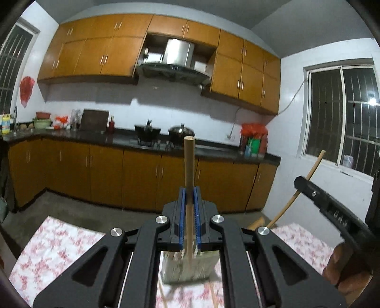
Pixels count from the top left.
- pixel column 70, row 170 depth (from camera): 1.22 m
- pixel column 173, row 213 distance to camera: 0.09 m
- viewer distance to the pale slotted utensil holder at column 190, row 269: 0.27 m
